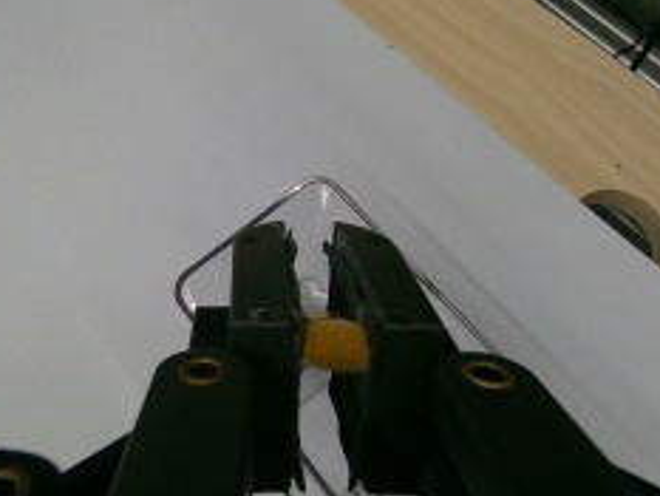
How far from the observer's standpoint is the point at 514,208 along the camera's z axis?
1.013 feet

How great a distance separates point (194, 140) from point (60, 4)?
12.6 cm

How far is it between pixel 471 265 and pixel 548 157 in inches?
3.49

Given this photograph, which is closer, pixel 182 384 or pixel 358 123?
pixel 182 384

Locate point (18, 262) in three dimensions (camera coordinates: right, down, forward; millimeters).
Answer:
(-153, 7, 285)

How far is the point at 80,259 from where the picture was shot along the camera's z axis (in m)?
0.287

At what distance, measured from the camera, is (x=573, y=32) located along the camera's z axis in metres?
0.374

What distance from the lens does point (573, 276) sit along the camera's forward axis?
299 millimetres

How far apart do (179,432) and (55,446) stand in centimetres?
23.3

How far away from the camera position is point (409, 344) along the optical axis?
0.079 meters

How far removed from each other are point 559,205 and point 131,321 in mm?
210

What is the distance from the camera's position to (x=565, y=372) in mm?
283

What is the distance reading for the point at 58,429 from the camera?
261 millimetres

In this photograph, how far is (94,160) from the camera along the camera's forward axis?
305mm

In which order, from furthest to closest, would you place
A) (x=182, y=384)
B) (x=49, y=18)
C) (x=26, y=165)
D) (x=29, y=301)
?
(x=49, y=18), (x=26, y=165), (x=29, y=301), (x=182, y=384)

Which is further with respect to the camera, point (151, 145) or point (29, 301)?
point (151, 145)

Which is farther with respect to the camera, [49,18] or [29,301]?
[49,18]

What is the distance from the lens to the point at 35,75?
0.322 m

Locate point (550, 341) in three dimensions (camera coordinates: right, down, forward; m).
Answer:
(0.096, 0.041, 0.288)

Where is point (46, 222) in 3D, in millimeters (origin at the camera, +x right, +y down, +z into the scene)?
(-142, -13, 293)

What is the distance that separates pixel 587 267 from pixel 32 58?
0.308m

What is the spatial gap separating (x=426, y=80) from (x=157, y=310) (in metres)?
0.182

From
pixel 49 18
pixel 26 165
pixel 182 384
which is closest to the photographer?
pixel 182 384
